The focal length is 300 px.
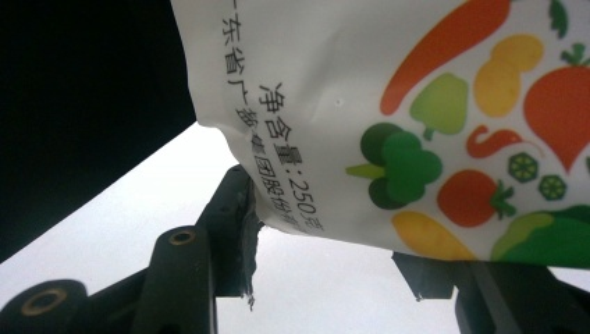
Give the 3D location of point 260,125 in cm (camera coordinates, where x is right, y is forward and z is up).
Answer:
(-0.9, 8.5, 1.1)

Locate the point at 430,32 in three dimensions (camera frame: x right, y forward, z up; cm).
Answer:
(2.8, 6.1, 2.7)

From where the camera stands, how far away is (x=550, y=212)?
0.064 metres

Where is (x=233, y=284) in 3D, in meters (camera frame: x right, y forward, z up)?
(-0.016, 0.080, -0.031)

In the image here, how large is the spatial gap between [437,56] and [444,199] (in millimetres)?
32

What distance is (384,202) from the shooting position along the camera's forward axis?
78mm

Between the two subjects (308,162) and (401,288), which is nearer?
(308,162)

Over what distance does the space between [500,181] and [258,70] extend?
0.063m

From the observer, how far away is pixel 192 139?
1.522ft

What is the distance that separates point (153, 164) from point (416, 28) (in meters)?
0.419

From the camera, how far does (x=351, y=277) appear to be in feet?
0.684

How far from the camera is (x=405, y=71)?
65mm

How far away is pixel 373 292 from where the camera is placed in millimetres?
196

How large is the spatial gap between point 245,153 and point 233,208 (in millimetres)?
21

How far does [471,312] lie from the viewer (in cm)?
6.3

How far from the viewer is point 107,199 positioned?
1.193 feet

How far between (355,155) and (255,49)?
0.038m

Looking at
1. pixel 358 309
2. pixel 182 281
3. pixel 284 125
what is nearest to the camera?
pixel 182 281

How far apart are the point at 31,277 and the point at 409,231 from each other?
0.345 meters

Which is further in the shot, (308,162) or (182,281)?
(308,162)

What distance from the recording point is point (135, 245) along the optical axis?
0.932 ft

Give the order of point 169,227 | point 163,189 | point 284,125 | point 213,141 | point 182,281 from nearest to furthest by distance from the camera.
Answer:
point 182,281 → point 284,125 → point 169,227 → point 163,189 → point 213,141
